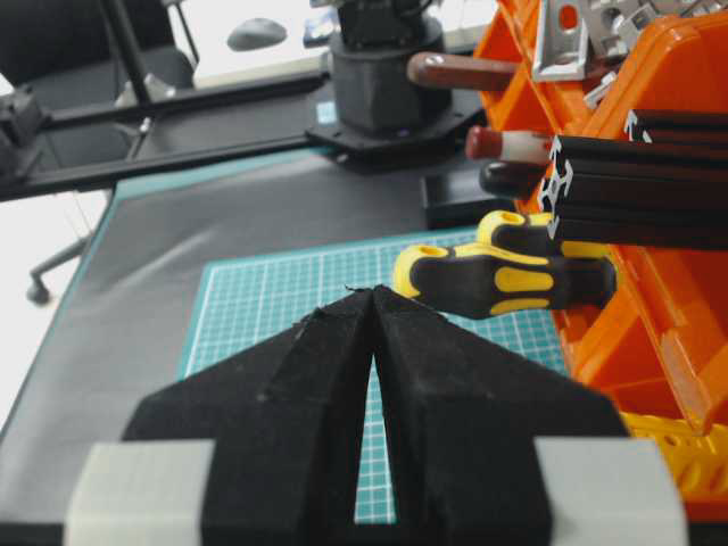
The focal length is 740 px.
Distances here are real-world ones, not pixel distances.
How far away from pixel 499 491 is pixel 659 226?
131 millimetres

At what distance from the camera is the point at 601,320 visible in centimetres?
28.0

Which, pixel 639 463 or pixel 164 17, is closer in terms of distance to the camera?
pixel 639 463

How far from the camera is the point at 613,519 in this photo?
0.207 feet

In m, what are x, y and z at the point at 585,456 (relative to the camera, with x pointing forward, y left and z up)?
(0.070, -0.021, -0.016)

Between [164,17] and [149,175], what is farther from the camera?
[164,17]

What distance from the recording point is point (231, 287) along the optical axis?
622mm

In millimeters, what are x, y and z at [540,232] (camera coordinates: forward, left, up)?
(318, -78, 22)

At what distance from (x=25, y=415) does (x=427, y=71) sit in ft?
1.252

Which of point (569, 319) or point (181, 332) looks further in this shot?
point (181, 332)

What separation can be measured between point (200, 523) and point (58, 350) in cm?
58.4

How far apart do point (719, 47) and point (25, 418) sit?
517 millimetres

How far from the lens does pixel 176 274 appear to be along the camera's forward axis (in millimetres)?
648

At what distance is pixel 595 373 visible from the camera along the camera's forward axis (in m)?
0.276

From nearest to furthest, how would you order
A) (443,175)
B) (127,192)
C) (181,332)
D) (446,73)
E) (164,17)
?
(446,73)
(181,332)
(443,175)
(127,192)
(164,17)

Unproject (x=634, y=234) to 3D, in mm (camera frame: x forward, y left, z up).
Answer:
(180, -67, 12)

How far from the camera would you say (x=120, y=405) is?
54.2 cm

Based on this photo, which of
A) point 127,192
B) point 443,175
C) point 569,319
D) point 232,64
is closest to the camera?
point 569,319

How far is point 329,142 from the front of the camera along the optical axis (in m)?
0.751

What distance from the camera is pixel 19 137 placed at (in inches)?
33.53

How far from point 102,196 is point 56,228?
1.319 metres

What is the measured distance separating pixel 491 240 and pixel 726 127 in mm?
132

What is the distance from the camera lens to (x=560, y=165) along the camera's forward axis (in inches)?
7.15
